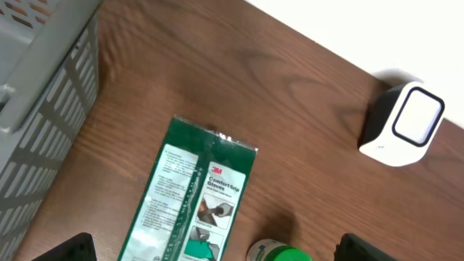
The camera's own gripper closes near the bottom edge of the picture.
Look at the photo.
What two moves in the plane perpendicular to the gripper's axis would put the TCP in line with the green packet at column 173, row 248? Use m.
0.055 to the left / 0.226 down
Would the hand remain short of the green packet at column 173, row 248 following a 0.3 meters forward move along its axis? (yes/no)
No
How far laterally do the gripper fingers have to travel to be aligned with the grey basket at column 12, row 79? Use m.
0.095 to the left
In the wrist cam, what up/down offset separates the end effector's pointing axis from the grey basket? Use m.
0.041 up
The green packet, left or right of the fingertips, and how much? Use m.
0.055 to the left
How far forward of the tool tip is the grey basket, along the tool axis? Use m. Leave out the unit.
0.066
